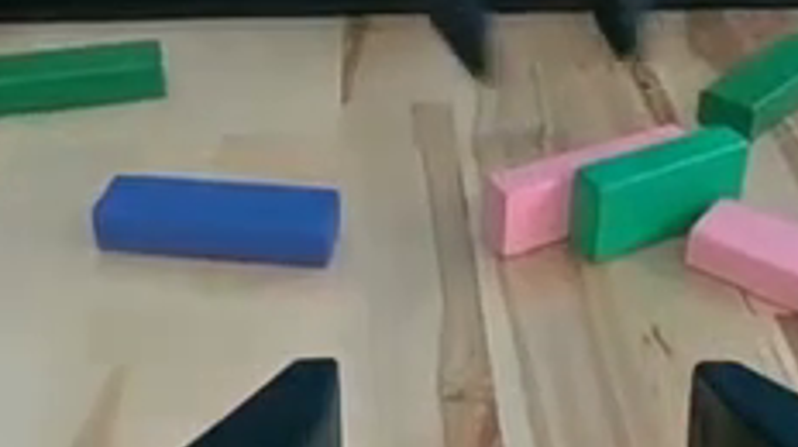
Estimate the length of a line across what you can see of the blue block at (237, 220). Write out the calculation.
Physical size ≈ 7.7 cm
Opposite edges: (94, 210), (334, 228)
Apparent size = √((334 − 94)² + (228 − 210)²) = 241 px
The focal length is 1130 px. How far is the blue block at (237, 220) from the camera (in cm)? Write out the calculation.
Depth = focal length × physical size ÷ apparent size = 1130 × 7.7 ÷ 241 = 36.1 cm
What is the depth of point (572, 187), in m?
0.356
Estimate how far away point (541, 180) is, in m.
0.355
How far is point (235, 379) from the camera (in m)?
0.311
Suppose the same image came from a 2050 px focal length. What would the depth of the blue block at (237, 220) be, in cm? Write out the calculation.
Depth = focal length × physical size ÷ apparent size = 2050 × 7.7 ÷ 241 = 65.5 cm
